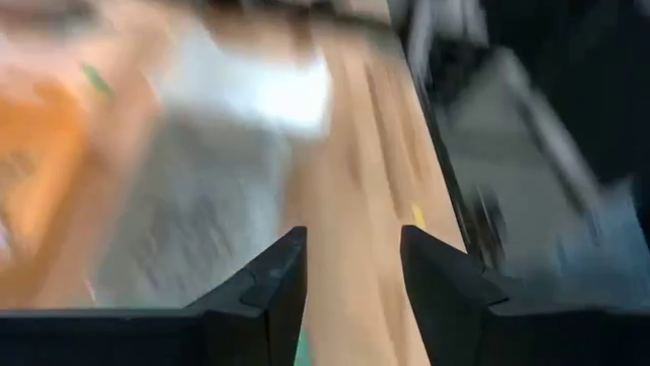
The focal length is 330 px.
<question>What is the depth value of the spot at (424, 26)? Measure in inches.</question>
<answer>23.9</answer>
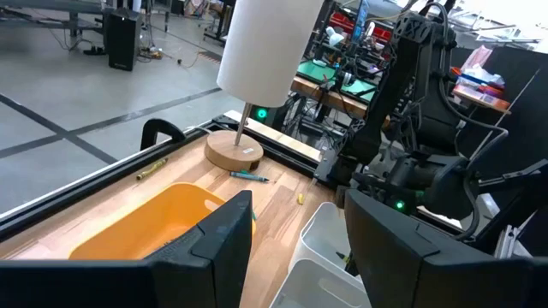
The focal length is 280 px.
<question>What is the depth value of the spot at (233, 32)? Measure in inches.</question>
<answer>20.4</answer>
